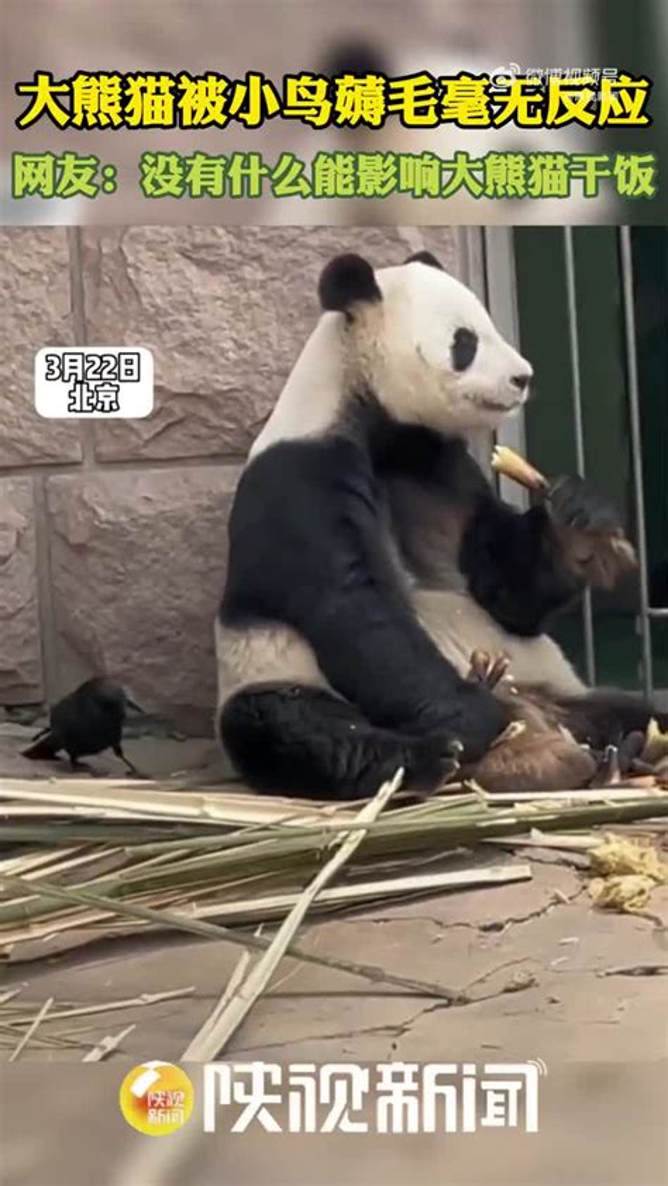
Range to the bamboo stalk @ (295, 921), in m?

3.624 m

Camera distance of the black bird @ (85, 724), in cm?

376.6 cm

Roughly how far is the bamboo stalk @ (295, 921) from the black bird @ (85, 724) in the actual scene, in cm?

51.9 cm

